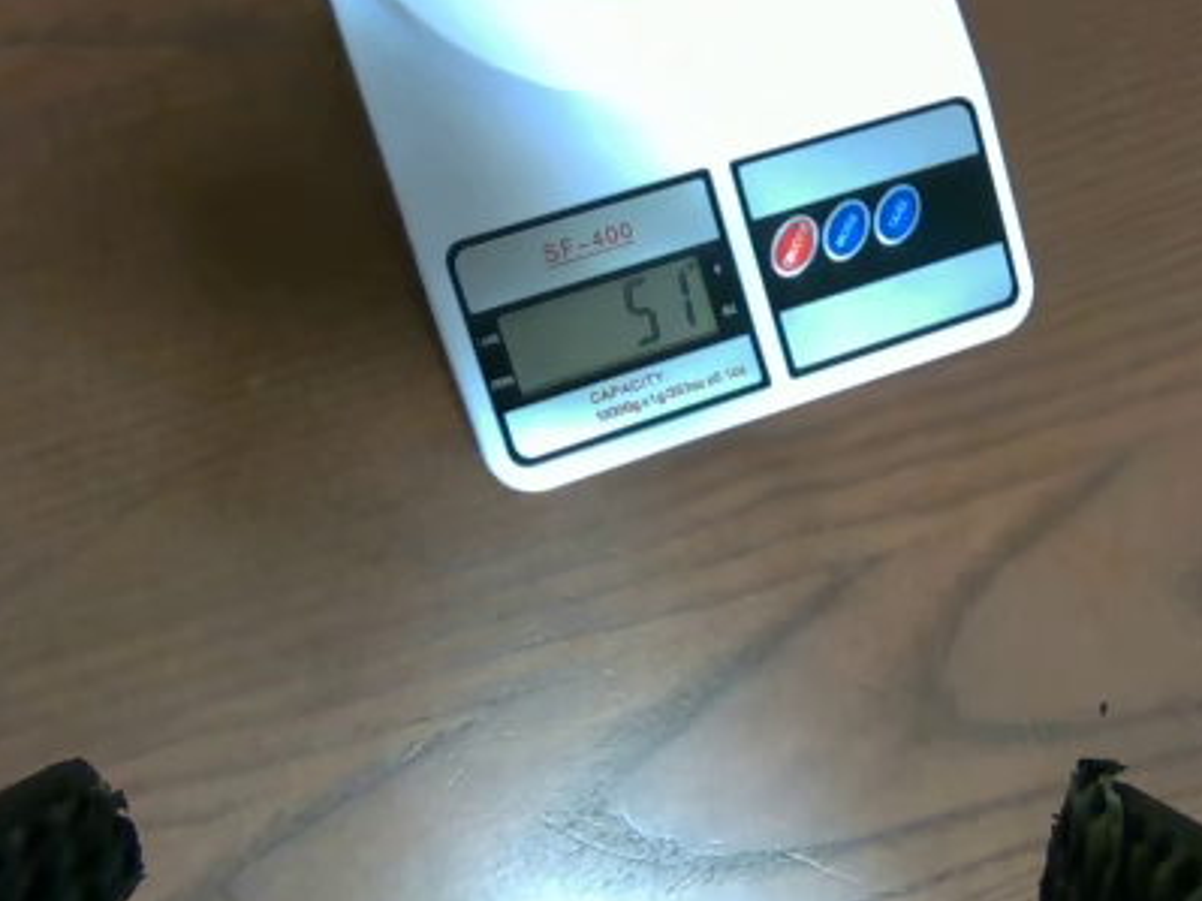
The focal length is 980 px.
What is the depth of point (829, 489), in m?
0.264
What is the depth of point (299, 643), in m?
0.242
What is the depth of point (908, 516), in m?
0.267
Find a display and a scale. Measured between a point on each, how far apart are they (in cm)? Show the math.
Display: at (637, 317), depth ≈ 23.8 cm
Scale: at (685, 125), depth ≈ 23.7 cm
Difference across the image ≈ 4.8 cm
Depth difference = 23.8 - 23.7 = 0.1 cm
Distance = sqrt(difference across the image^2 + depth difference^2) = sqrt(4.8^2 + 0.1^2) = 4.8 cm
